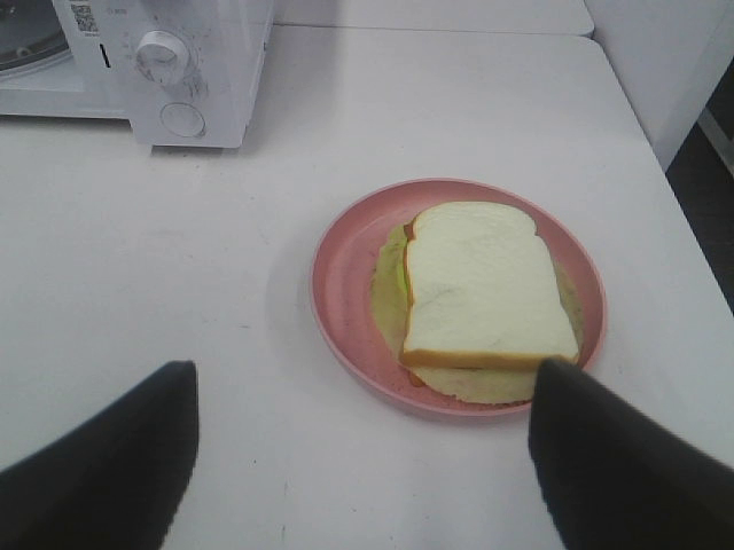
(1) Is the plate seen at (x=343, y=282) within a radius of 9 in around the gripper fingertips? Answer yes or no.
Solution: No
